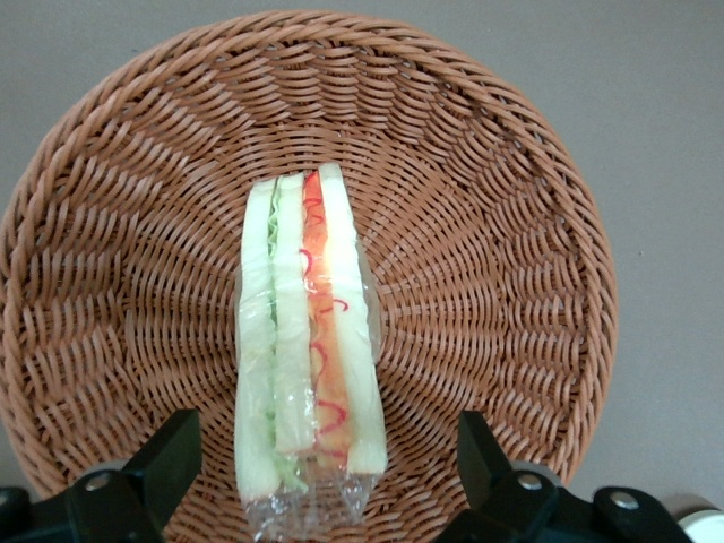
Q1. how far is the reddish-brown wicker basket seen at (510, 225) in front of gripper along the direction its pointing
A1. 8.8 centimetres

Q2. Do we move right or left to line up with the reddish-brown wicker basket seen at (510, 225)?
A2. Right

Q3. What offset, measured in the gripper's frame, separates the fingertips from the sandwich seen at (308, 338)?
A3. Left 0.8 centimetres, up 3.2 centimetres, back 0.4 centimetres

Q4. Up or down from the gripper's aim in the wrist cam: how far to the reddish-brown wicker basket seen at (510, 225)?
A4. Up 6.7 centimetres

